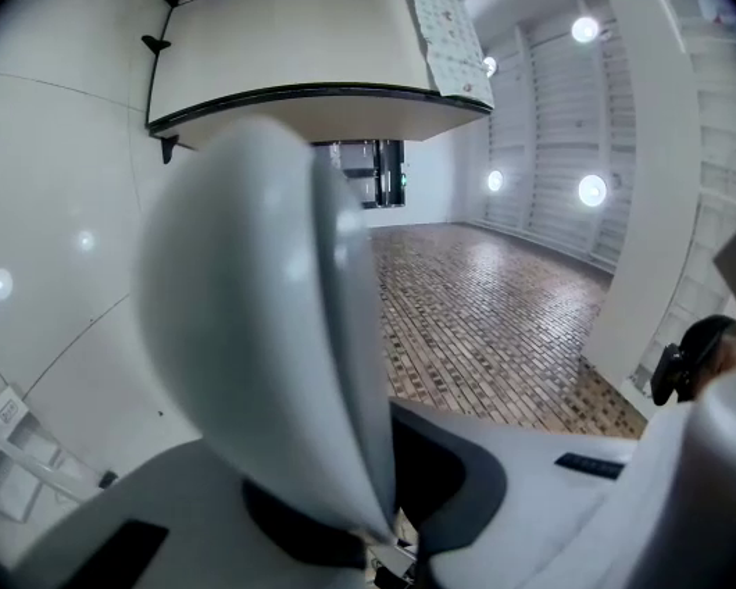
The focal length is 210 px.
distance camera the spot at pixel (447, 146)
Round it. 494 centimetres
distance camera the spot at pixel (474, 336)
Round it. 146 centimetres
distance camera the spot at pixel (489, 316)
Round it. 168 centimetres
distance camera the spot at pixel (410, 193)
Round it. 545 centimetres
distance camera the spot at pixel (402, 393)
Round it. 109 centimetres
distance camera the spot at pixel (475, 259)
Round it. 301 centimetres
